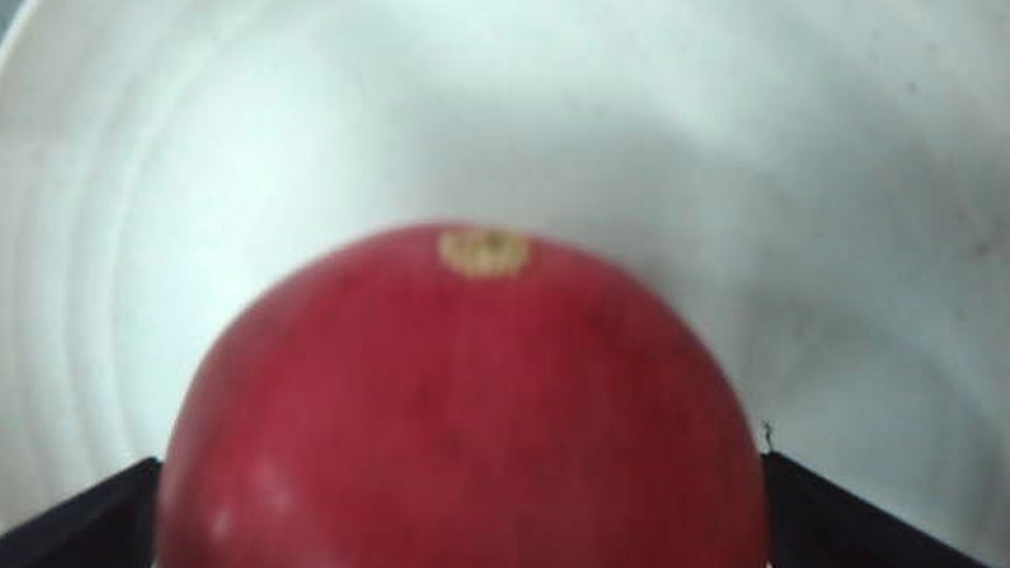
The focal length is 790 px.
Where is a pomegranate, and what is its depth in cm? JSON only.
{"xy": [465, 472], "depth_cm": 7.7}
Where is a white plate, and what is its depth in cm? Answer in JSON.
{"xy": [238, 83], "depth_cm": 14.2}
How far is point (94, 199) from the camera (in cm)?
14.4
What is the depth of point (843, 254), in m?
0.118
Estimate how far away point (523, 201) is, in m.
0.132
